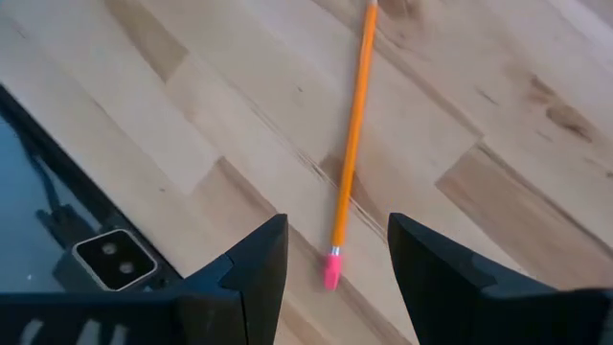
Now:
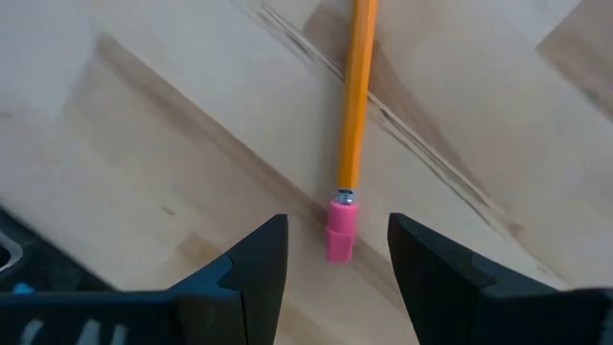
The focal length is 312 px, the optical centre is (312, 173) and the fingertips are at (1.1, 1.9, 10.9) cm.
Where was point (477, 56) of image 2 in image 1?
[404, 184]
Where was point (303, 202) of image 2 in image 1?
[312, 252]
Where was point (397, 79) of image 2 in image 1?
[365, 191]
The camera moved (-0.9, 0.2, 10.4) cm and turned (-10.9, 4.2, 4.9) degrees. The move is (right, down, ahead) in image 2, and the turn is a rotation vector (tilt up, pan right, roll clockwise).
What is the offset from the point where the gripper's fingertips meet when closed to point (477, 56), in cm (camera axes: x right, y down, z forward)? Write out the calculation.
Match in image 1: (404, 184)
Lens distortion: small
Corrected for the turn = (404, 184) rotated by (10.9, -4.2, -4.9) degrees = (379, 118)
Shift in x = 379 - 477 = -98 px
Pixels from centre = 379 - 312 = 67 px
Depth = (focal length × move right - pixels from centre × move ahead) / shift = (312 × (-0.9) - 67 × 10.4) / (-98) = (-280.8 - 696.8) / (-98) = -977.6 / (-98) = 10.0 cm
Right of the camera = (x - centre x) × depth / focal length = (477 - 312) × 10.0 / 312 = 5.3 cm
Down from the camera = (y - centre y) × depth / focal length = (56 - 173) × 10.0 / 312 = -3.8 cm
Offset = (right, down, depth) - fingertips = (5.3, -3.8, 10.0) - (1.1, 1.9, 10.9) = (4.2, -5.7, -0.9) cm
Between the fingers? no
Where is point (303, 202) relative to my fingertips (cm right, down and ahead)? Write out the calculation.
Match in image 1: (312, 252)
Lens distortion: small, but there's too little parallax to triangulate reliably
Estimated depth ≈ 12.1 cm
Right of the camera = (x - centre x) × depth / focal length = (303 - 312) × 12.1 / 312 = -0.3 cm
Down from the camera = (y - centre y) × depth / focal length = (202 - 173) × 12.1 / 312 = 1.1 cm
Offset = (right, down, depth) - fingertips = (-0.3, 1.1, 12.1) - (1.1, 1.9, 10.9) = (-1.4, -0.8, 1.2) cm
Between the fingers? maybe
